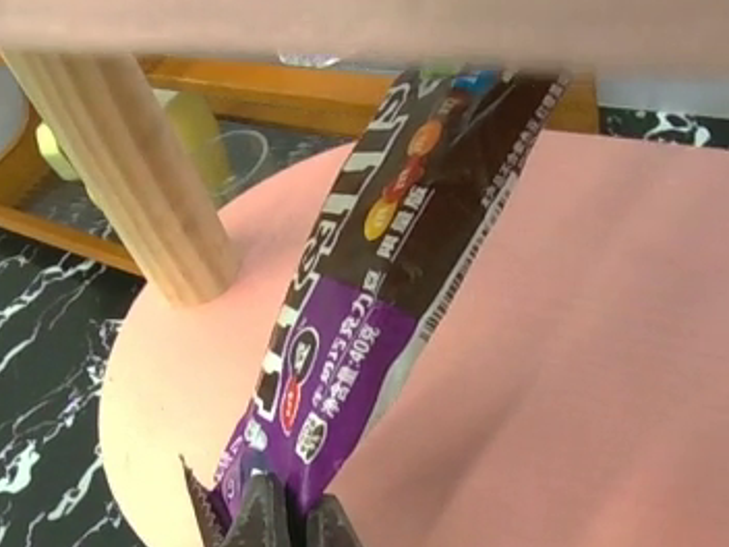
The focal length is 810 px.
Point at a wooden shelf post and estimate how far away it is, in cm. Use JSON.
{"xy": [98, 104], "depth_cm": 20.8}
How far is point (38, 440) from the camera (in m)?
0.54
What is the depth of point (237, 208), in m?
0.29
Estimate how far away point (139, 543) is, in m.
0.46
